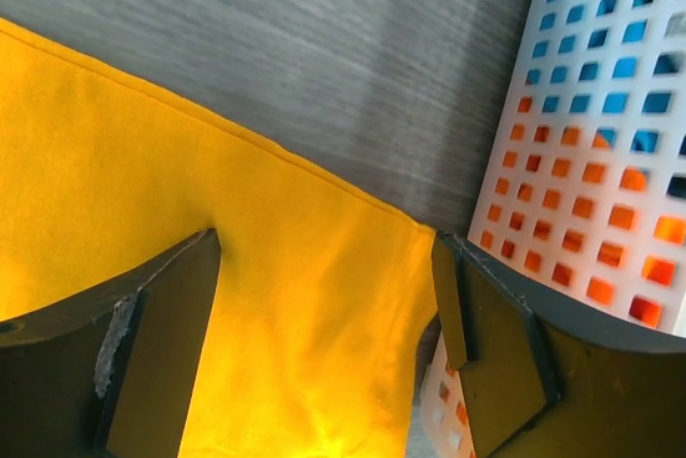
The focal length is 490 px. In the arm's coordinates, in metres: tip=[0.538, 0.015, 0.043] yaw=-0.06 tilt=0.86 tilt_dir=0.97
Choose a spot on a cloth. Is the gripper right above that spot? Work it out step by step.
Cloth: at (75, 169)
Spot straight below the gripper: (297, 231)
Gap right in the picture ≈ -0.065 m
Gap up in the picture ≈ 0.025 m
Picture right, in the arm's axes = (cos(yaw), sin(yaw)) = (cos(-0.06), sin(-0.06)) = (0.998, -0.060)
Picture up, in the arm's axes = (-sin(yaw), cos(yaw)) = (0.060, 0.998)
Move = gap right · picture right + gap up · picture up = -0.065 · (0.998, -0.060) + 0.025 · (0.060, 0.998) = (-0.063, 0.029) m
Target = tip + move = (0.538, 0.015) + (-0.063, 0.029) = (0.475, 0.044) m
Length of the move = √((-0.063)² + 0.029²) = 0.069 m
Lined up (within 0.02 m)? 0.069 ≥ 0.02, so no
